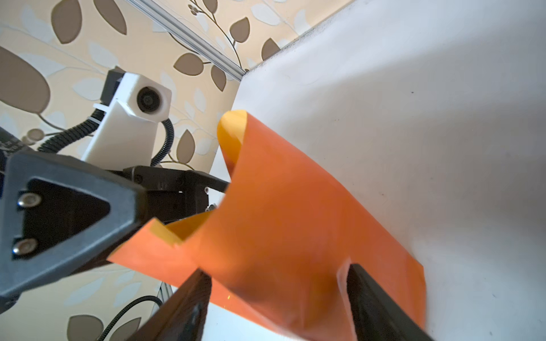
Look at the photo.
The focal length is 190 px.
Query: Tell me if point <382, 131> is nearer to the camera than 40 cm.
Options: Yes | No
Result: Yes
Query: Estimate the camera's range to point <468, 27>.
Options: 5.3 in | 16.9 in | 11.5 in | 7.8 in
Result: 7.8 in
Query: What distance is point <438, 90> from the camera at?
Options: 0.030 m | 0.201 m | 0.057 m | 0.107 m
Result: 0.201 m
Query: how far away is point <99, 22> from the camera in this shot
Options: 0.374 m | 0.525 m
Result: 0.525 m
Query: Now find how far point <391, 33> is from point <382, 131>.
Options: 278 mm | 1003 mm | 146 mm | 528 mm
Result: 146 mm
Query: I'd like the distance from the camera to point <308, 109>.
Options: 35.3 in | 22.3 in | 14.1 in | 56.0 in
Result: 14.1 in
